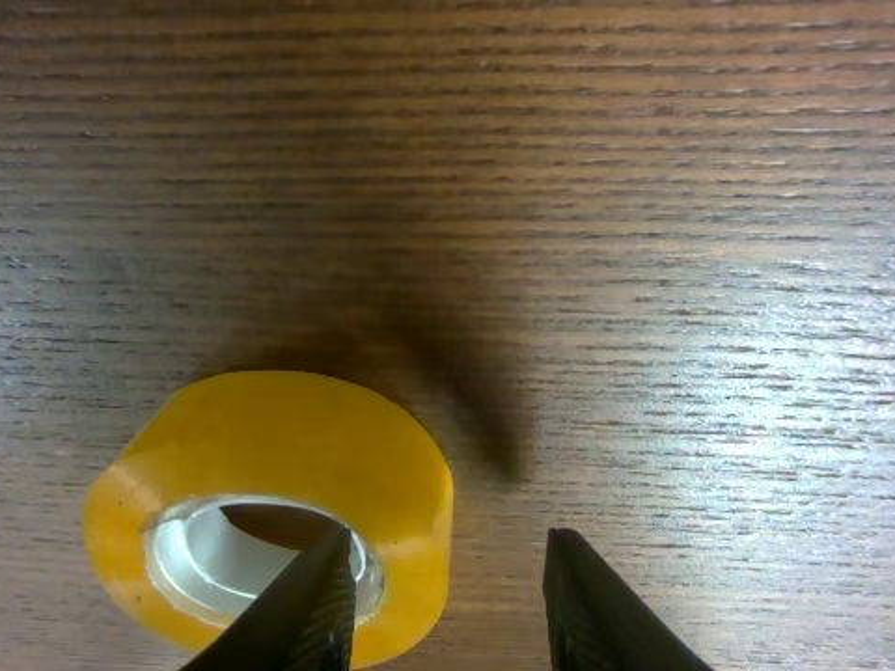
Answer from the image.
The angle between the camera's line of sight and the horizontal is 63 deg.
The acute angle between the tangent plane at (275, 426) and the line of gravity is 26 deg.
